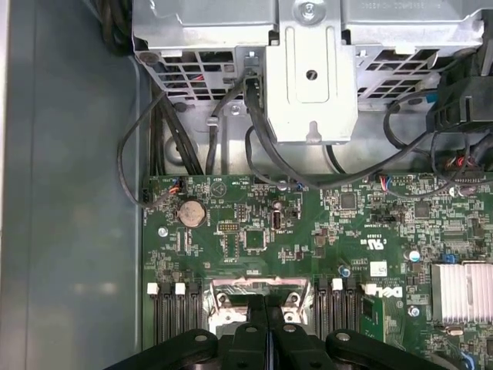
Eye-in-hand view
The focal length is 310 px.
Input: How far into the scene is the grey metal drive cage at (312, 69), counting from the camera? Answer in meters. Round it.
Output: 0.16
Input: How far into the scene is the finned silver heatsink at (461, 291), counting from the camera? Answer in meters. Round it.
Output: 0.23
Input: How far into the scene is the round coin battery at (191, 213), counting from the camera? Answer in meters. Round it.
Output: 0.24
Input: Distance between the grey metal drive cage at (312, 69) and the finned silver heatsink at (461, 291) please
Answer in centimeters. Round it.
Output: 20
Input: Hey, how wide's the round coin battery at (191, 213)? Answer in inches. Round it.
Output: 1
